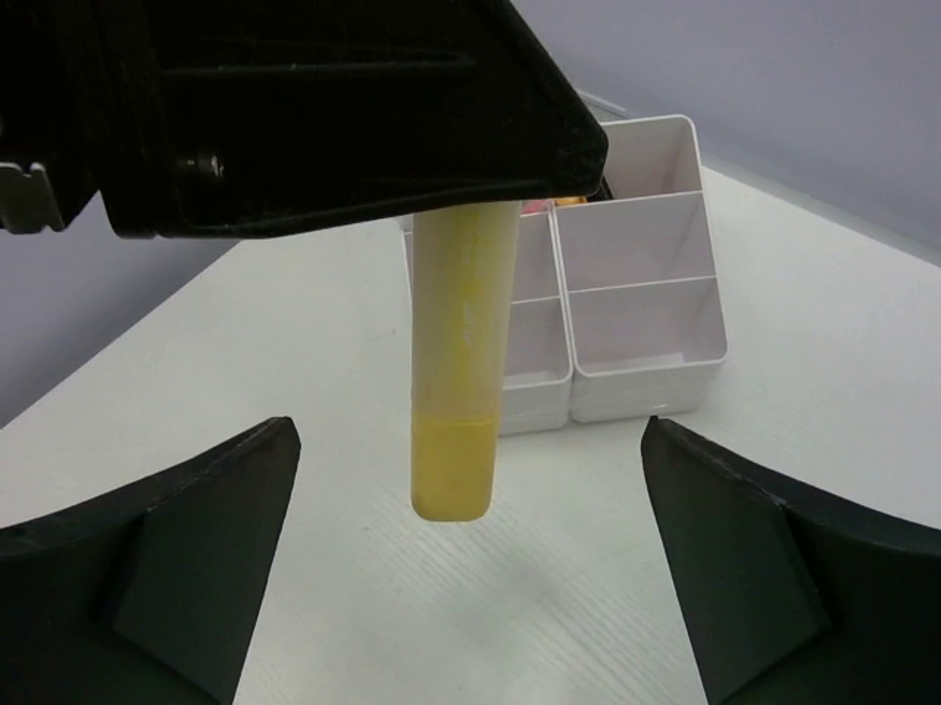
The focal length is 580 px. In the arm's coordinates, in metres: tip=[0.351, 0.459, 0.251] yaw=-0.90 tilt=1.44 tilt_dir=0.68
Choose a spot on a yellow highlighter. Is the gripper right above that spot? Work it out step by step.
Yellow highlighter: at (459, 369)
Spot straight below the gripper: (467, 439)
Error right in the image ~ 0.000 m
Error up in the image ~ 0.011 m
Image right, in the arm's axes = (cos(yaw), sin(yaw)) = (cos(-0.90), sin(-0.90)) = (0.622, -0.783)
Image up, in the arm's axes = (-sin(yaw), cos(yaw)) = (0.783, 0.622)
Move = error right * image right + error up * image up = 0.000 * (0.622, -0.783) + 0.011 * (0.783, 0.622) = (0.009, 0.007) m
New position = tip + move = (0.351, 0.459) + (0.009, 0.007) = (0.360, 0.466) m
Distance to move = sqrt(0.009**2 + 0.007**2) = 0.011 m
Lined up (within 0.02 m)? 0.011 < 0.02, so yes
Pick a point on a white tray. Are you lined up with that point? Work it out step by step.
White tray: at (647, 385)
Spot straight below the gripper: (467, 439)
Error right in the image ~ 0.091 m
Error up in the image ~ 0.118 m
Image right, in the arm's axes = (cos(yaw), sin(yaw)) = (cos(-0.90), sin(-0.90)) = (0.622, -0.783)
Image up, in the arm's axes = (-sin(yaw), cos(yaw)) = (0.783, 0.622)
Move = error right * image right + error up * image up = 0.091 * (0.622, -0.783) + 0.118 * (0.783, 0.622) = (0.149, 0.002) m
New position = tip + move = (0.351, 0.459) + (0.149, 0.002) = (0.500, 0.461) m
Distance to move = sqrt(0.149**2 + 0.002**2) = 0.149 m
Lined up (within 0.02 m)? 0.149 >= 0.02, so no
